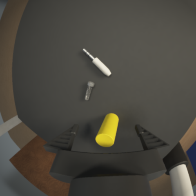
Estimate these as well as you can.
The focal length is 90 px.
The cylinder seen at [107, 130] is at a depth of 12.9 centimetres.
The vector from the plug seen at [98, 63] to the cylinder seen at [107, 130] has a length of 10.7 centimetres.
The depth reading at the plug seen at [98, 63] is 14.5 centimetres.
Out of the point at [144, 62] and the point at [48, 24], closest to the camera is the point at [144, 62].
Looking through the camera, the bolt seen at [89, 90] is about 16.7 centimetres away.
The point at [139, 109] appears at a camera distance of 16.0 centimetres.
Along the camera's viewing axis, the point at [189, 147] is 67.2 centimetres out.
